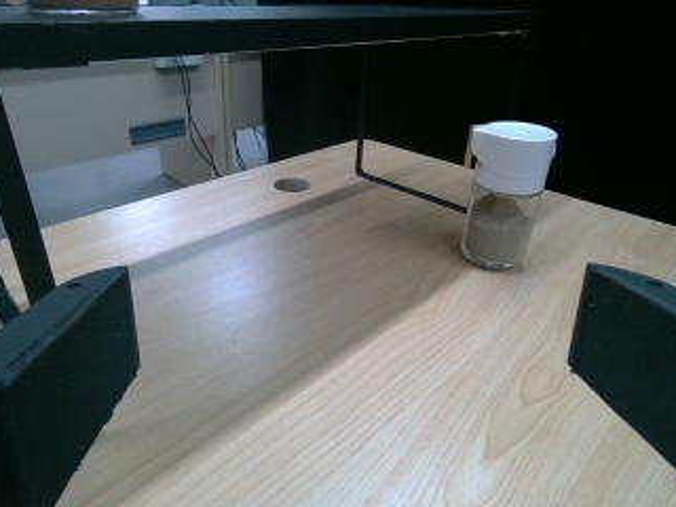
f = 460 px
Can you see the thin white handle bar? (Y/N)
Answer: N
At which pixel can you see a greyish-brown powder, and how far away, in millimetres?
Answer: (497,227), 518 mm
